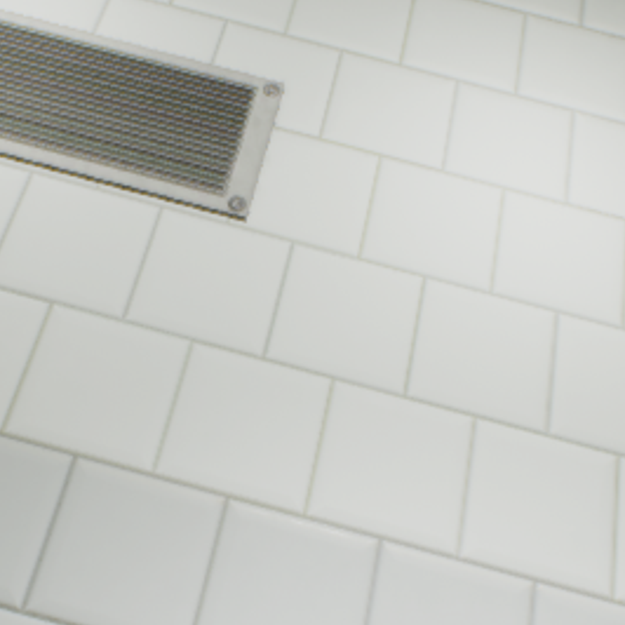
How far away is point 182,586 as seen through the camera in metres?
1.08

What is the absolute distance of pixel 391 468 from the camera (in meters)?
1.24

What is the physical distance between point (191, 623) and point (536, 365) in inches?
29.6

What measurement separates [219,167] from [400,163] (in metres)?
0.36

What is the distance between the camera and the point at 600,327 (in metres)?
1.46

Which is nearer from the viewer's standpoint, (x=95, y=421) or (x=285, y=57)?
(x=95, y=421)

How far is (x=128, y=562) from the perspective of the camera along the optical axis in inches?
42.4

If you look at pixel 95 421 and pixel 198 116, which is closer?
pixel 95 421

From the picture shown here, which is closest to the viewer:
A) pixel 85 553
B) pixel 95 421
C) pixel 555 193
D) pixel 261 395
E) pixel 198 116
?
pixel 85 553

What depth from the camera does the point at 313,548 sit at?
1.15 metres

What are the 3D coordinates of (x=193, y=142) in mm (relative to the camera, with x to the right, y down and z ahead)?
(-237, -319, 1465)

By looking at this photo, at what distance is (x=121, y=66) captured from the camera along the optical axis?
4.98 feet

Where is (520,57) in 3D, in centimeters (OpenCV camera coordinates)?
(43, -53, 176)

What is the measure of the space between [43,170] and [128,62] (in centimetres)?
30

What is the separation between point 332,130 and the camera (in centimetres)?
156

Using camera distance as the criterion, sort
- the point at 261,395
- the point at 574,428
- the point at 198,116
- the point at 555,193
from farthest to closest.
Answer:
the point at 555,193
the point at 198,116
the point at 574,428
the point at 261,395

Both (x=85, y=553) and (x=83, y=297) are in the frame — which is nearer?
(x=85, y=553)

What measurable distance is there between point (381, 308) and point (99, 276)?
19.9 inches

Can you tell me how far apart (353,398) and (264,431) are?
17 centimetres

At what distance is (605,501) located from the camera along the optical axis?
4.24ft

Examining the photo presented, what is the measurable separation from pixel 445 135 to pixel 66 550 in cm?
109

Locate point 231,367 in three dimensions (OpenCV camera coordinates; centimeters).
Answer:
(-14, 10, 127)

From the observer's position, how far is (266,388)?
4.14ft
